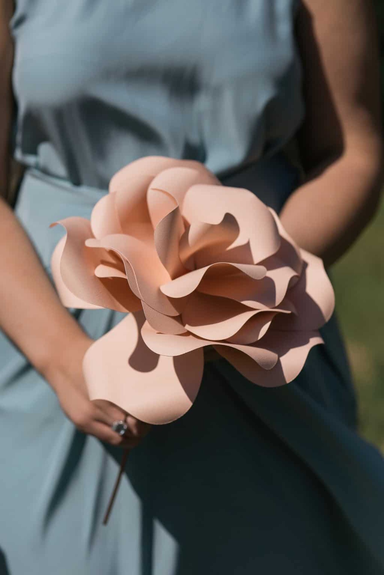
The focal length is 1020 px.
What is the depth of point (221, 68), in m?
1.19
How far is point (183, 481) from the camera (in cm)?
117.4
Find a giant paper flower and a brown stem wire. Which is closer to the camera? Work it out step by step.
Giant paper flower: at (188, 286), depth ~ 97.4 cm
Brown stem wire: at (116, 486), depth ~ 109.5 cm
Depths: 97.4 < 109.5
Closer: giant paper flower
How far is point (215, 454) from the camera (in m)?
1.19
